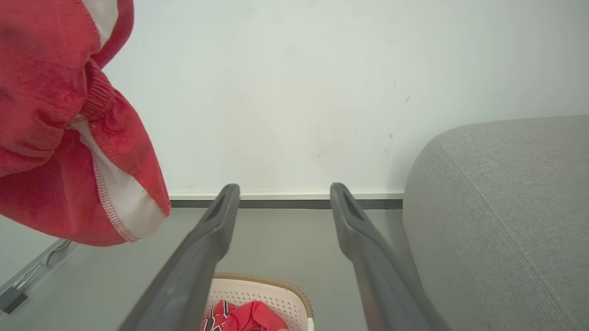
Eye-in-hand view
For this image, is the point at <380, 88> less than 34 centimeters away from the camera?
No
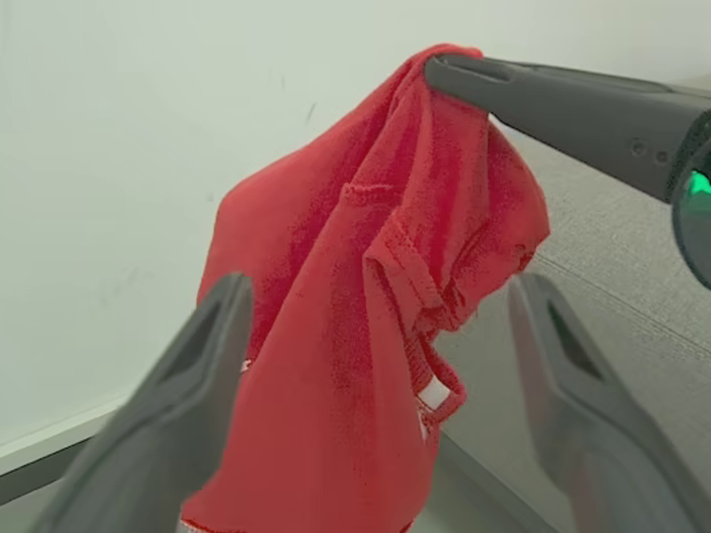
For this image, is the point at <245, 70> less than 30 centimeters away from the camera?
No
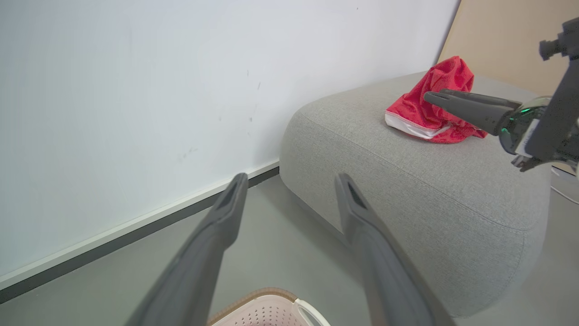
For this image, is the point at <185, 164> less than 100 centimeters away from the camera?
Yes
